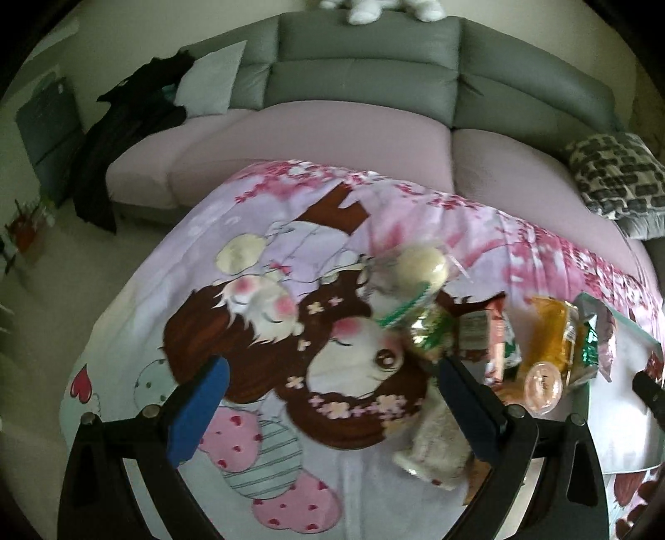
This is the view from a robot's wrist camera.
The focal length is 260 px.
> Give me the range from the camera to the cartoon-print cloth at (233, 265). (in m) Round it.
Approximately 0.28m.
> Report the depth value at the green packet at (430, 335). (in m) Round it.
Roughly 0.20m.
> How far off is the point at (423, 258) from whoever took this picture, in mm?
It's 238mm away.
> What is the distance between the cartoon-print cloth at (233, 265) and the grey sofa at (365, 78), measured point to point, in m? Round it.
I get 0.89m.
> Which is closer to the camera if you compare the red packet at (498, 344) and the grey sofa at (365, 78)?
the red packet
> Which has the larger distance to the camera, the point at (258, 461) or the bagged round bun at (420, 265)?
Looks like the bagged round bun at (420, 265).
